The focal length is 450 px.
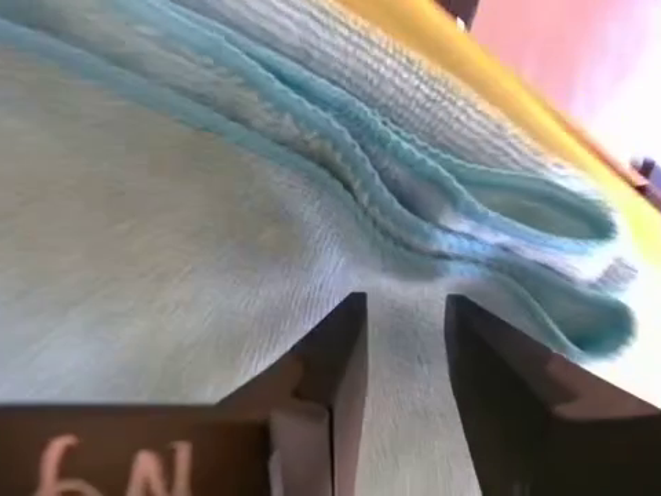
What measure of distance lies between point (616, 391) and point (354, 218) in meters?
0.088

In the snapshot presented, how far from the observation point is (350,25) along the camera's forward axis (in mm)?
115

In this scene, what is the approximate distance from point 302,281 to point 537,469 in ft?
0.271

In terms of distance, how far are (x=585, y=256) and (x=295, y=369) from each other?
0.357 ft

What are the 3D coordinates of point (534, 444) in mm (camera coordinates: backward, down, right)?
(-60, 27, 29)

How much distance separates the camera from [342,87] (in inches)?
4.80

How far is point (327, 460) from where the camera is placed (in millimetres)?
54

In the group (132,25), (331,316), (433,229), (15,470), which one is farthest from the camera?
(433,229)

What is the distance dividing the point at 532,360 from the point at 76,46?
12.4cm

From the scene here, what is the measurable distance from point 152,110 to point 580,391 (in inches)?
4.60

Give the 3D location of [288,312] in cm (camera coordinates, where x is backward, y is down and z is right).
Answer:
(-12.8, 1.8, -1.2)

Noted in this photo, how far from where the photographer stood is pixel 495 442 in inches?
2.90

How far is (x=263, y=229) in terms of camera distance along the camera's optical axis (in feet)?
0.423

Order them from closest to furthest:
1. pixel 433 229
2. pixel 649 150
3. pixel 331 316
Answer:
1. pixel 331 316
2. pixel 433 229
3. pixel 649 150

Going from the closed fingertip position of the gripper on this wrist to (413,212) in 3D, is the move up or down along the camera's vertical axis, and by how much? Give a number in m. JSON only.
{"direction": "up", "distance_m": 0.029}

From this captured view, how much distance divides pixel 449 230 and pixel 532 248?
0.027 meters

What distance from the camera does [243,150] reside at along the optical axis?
0.128 meters

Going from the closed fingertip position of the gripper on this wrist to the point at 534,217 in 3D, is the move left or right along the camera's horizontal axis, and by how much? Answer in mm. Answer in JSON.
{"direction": "right", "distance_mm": 43}

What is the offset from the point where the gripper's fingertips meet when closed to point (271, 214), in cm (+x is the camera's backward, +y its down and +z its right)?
(-2.2, -2.8, -3.6)

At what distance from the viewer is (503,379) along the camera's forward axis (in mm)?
70

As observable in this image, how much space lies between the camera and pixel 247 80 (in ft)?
0.394

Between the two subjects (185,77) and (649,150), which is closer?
(185,77)

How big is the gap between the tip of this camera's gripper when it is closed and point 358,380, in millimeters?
30

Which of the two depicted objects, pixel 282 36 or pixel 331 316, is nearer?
pixel 331 316

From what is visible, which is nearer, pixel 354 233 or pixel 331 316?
pixel 331 316

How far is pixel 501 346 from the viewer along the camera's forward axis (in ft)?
0.243

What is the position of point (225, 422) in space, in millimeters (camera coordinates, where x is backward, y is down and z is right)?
(-35, 13, -8)
